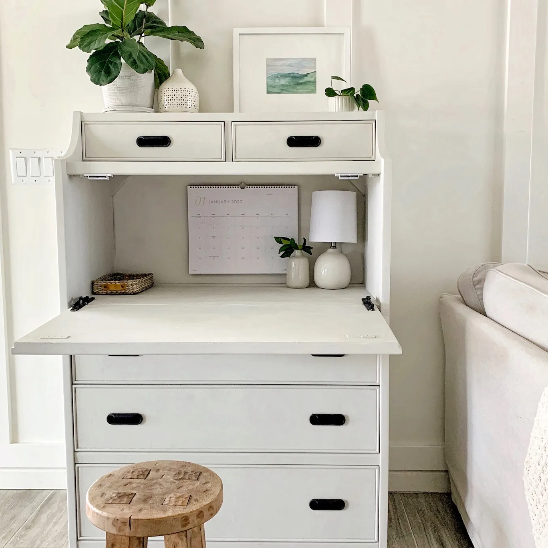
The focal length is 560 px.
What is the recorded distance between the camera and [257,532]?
1629 mm

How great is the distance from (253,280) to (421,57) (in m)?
1.04

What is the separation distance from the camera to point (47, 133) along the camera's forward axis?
84.7 inches

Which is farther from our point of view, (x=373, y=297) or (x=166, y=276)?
(x=166, y=276)

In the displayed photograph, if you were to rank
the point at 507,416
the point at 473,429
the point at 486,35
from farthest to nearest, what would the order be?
the point at 486,35, the point at 473,429, the point at 507,416

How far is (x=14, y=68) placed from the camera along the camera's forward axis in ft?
7.01

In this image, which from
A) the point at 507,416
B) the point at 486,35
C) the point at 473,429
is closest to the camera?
the point at 507,416

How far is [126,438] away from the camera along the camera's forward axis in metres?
1.60

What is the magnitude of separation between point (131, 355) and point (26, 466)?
3.44 feet

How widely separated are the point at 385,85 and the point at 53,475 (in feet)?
6.40

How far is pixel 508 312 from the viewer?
148cm

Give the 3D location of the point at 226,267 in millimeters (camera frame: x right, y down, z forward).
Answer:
(-182, -24, 2176)

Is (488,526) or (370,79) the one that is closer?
(488,526)

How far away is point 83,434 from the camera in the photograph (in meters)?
1.62

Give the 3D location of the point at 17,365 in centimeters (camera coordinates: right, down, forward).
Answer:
(-101, 36, 223)

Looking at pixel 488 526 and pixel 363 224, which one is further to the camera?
pixel 363 224

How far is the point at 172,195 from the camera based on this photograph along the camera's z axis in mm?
2179

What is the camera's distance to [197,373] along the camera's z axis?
5.18ft

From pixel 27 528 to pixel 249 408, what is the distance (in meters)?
0.96

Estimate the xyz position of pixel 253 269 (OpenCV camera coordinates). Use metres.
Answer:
(-0.08, -0.02, 2.17)

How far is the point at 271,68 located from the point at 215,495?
1.54 m

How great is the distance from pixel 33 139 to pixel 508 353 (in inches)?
71.9

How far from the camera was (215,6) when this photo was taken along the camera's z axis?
2.08 m
